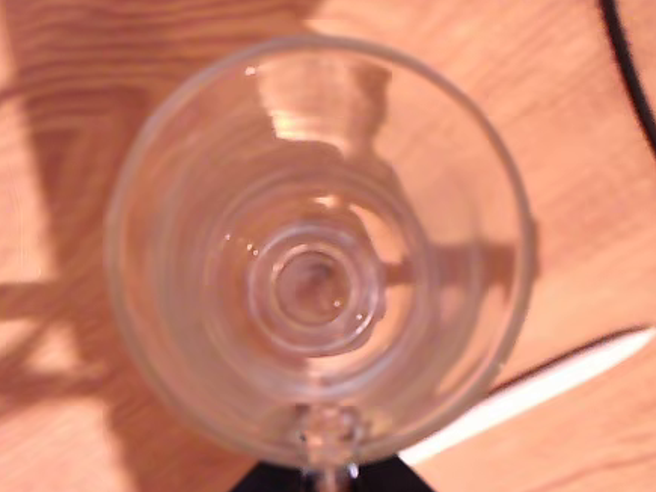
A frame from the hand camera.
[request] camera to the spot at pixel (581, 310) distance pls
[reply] The camera is 0.224 metres from the spot at pixel (581, 310).
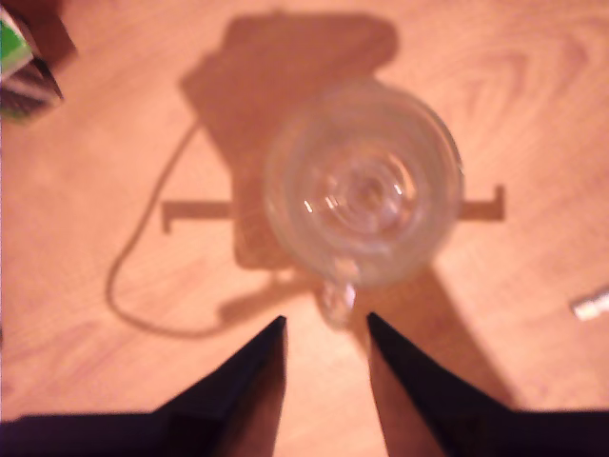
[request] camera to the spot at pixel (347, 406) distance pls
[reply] The camera is 0.257 metres from the spot at pixel (347, 406).
